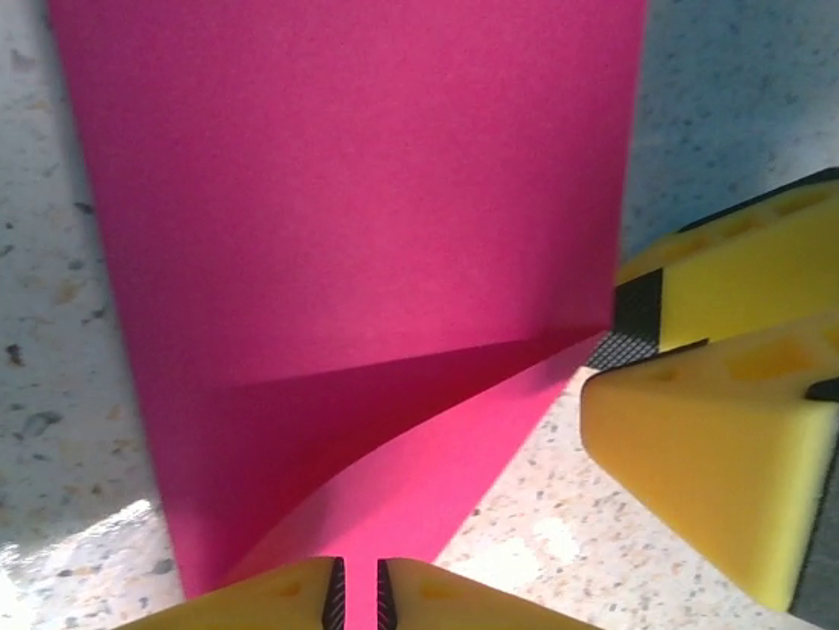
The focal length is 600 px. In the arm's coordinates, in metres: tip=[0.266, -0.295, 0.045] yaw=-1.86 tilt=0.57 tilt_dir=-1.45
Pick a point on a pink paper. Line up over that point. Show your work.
Pink paper: at (358, 199)
Where the gripper would land: (283, 503)
Error right in the image ≈ 0.015 m
Error up in the image ≈ 0.059 m
Image right, in the arm's axes = (cos(yaw), sin(yaw)) = (cos(-1.86), sin(-1.86)) = (-0.285, -0.958)
Image up, in the arm's axes = (-sin(yaw), cos(yaw)) = (0.958, -0.285)
Move = error right * image right + error up * image up = 0.015 * (-0.285, -0.958) + 0.059 * (0.958, -0.285) = (0.052, -0.031) m
New position = tip + move = (0.266, -0.295) + (0.052, -0.031) = (0.318, -0.326) m
Length of the move = sqrt(0.052^2 + (-0.031)^2) = 0.061 m
Lined up before moving (within 0.02 m)? 0.061 >= 0.02, so no
